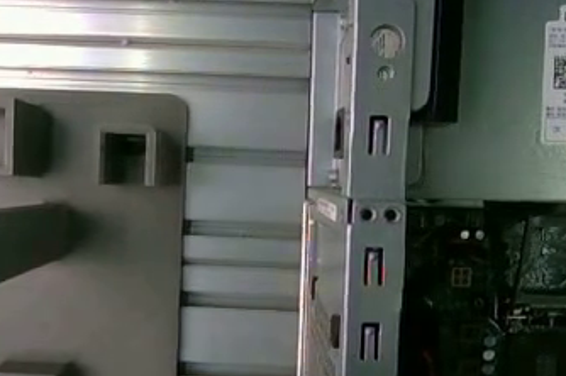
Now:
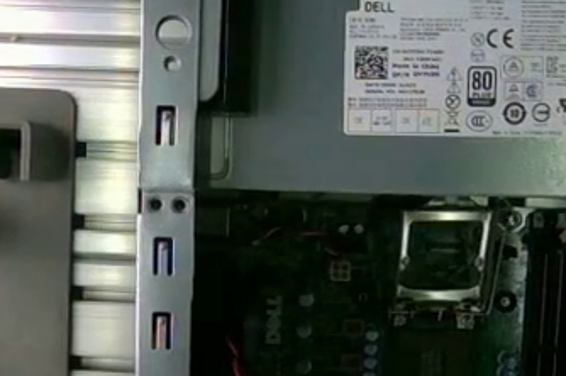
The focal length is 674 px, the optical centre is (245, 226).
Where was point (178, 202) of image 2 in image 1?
[390, 212]
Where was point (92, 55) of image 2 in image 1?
[204, 59]
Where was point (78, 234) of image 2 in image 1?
[188, 239]
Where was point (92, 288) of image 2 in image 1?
[199, 294]
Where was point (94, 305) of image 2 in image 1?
[201, 311]
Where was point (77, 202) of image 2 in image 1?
[187, 207]
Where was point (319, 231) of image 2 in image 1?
[434, 236]
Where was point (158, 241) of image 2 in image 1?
[368, 251]
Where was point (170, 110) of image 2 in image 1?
[382, 120]
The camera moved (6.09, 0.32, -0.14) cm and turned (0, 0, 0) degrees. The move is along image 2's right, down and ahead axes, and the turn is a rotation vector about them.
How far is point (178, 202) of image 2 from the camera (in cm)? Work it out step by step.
In image 1: (390, 212)
Lens distortion: small
Corrected for the turn = (390, 212) rotated by (0, 0, 0) degrees = (390, 212)
Disparity in x = 390 - 178 = 212 px
Pixels from centre = 390 - 245 = 145 px
Depth = (focal length × move right - pixels from centre × move ahead) / disparity = (674 × 6.09 - 145 × (-0.14)) / 212 = (4104.66 - (-20.3)) / 212 = 4124.96 / 212 = 19.5 cm
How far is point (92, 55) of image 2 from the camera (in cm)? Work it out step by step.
In image 1: (204, 59)
Lens distortion: small
Corrected for the turn = (204, 59) rotated by (0, 0, 0) degrees = (204, 59)
Disparity in x = 204 - 92 = 112 px
Pixels from centre = 204 - 245 = -41 px
Depth = (focal length × move right - pixels from centre × move ahead) / disparity = (674 × 6.09 - (-41) × (-0.14)) / 112 = (4104.66 - 5.74) / 112 = 4098.92 / 112 = 36.6 cm
